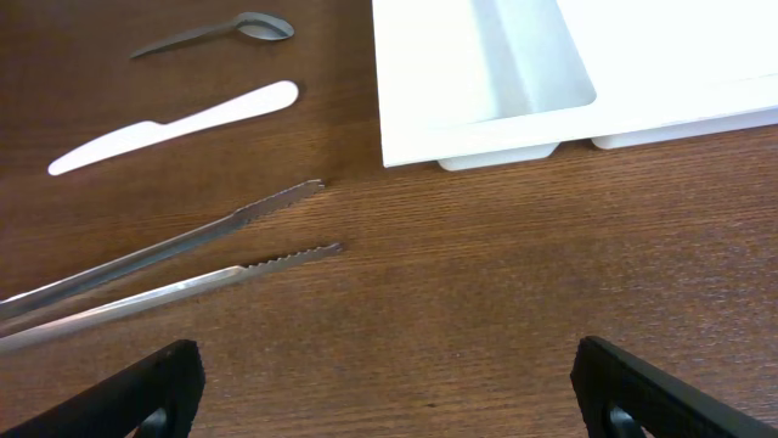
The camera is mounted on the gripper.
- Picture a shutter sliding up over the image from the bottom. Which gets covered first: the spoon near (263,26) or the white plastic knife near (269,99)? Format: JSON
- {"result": "the white plastic knife"}
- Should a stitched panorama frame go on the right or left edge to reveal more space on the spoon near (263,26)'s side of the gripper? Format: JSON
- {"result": "left"}
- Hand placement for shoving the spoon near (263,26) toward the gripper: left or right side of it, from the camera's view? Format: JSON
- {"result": "left"}
